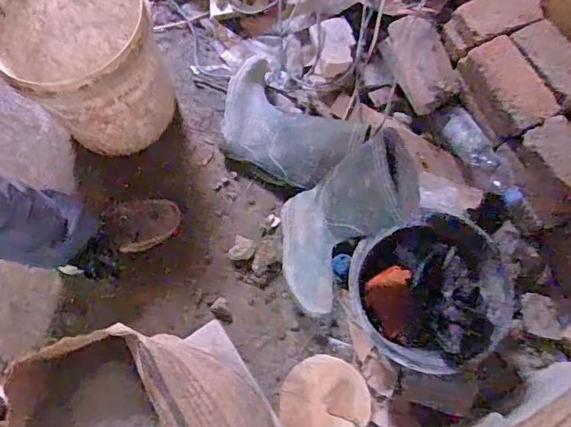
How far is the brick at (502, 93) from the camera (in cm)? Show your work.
Endpoints: (472, 49), (533, 127)
Physical size ≈ 18.9 cm
Apparent size = √((533 − 472)² + (127 − 49)²) = 99 px
Focal length ≈ 500 px
Depth = focal length × physical size / apparent size = 500 × 18.9 / 99 = 95.5 cm
